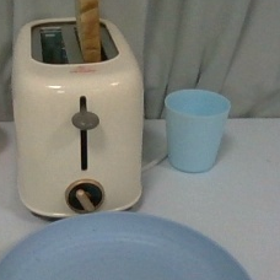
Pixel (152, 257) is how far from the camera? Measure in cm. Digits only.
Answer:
46.7
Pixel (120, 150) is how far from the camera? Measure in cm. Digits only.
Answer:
48.1
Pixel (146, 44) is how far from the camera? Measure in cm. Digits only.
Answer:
65.2
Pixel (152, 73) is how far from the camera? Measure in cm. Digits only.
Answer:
67.7
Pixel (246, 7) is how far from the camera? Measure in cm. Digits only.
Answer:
63.5
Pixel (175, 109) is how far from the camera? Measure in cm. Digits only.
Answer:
62.3
